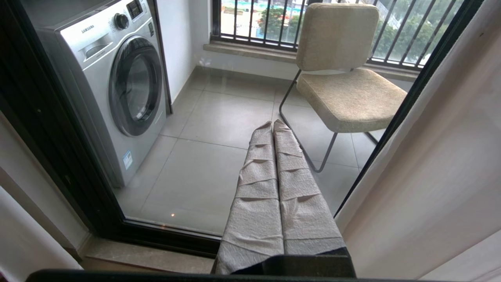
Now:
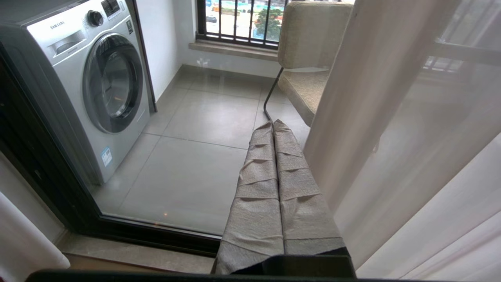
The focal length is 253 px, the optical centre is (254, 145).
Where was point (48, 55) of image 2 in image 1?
[79, 59]
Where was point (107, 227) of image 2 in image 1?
[130, 231]
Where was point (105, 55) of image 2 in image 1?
[130, 58]
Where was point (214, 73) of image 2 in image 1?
[228, 74]
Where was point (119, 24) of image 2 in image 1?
[142, 26]
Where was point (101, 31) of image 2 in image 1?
[126, 34]
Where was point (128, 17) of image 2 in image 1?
[150, 19]
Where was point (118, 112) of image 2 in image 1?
[139, 115]
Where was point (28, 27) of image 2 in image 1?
[61, 32]
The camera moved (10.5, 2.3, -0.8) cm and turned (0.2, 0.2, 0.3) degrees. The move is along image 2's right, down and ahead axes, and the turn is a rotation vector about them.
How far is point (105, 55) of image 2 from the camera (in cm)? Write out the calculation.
Match in image 1: (130, 58)
Lens distortion: small
Corrected for the turn = (130, 58) rotated by (-0.2, -0.2, -0.3) degrees = (129, 59)
Disparity in x = 129 - 105 = 24 px
Pixels from centre = 129 - 254 = -125 px
Depth = (focal length × move right - pixels from centre × move ahead) / disparity = (253 × 10.5 - (-125) × (-0.8)) / 24 = (2656.5 - 100) / 24 = 2556.5 / 24 = 106.5 cm
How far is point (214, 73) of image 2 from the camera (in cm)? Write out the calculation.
Match in image 1: (228, 74)
Lens distortion: small
Corrected for the turn = (228, 74) rotated by (-0.2, -0.2, -0.3) degrees = (227, 75)
Disparity in x = 227 - 214 = 13 px
Pixels from centre = 227 - 254 = -27 px
Depth = (focal length × move right - pixels from centre × move ahead) / disparity = (253 × 10.5 - (-27) × (-0.8)) / 13 = (2656.5 - 21.6) / 13 = 2634.9 / 13 = 202.7 cm
